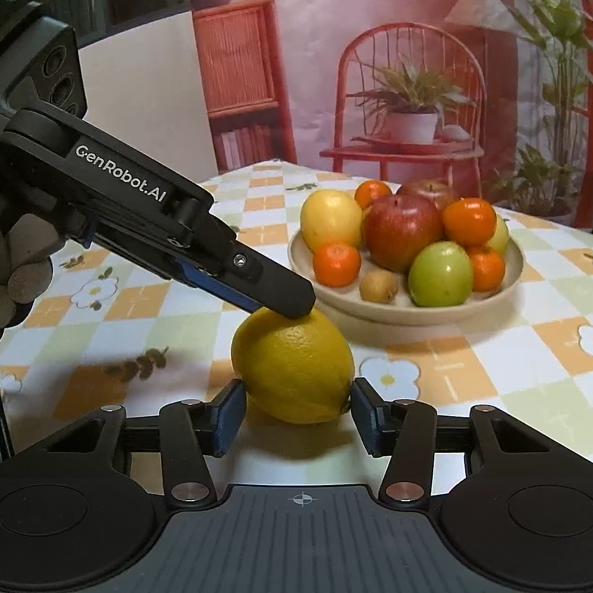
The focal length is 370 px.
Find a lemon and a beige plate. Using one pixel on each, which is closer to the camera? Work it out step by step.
Lemon: pixel (294, 367), depth ≈ 13.3 cm
Beige plate: pixel (346, 300), depth ≈ 22.5 cm
Depths: 13.3 < 22.5
Answer: lemon
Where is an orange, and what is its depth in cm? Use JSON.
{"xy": [468, 219], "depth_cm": 24.0}
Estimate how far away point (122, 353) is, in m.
0.245
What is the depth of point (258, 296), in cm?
14.2
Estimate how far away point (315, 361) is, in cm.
13.4
